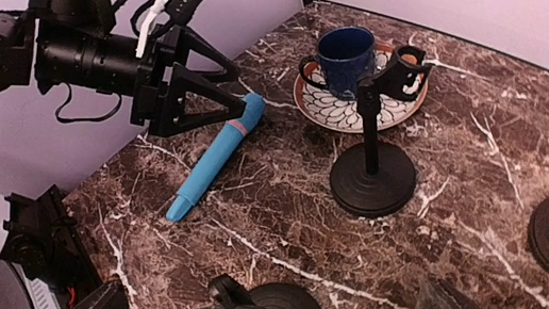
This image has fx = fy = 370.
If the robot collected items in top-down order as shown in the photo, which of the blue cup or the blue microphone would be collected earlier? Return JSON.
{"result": "the blue cup"}

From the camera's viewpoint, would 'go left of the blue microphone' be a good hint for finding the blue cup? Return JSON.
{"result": "no"}

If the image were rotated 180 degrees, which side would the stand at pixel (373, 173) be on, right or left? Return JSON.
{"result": "left"}

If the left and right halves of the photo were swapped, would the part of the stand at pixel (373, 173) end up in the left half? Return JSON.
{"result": "yes"}

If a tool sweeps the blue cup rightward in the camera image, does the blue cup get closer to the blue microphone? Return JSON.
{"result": "no"}

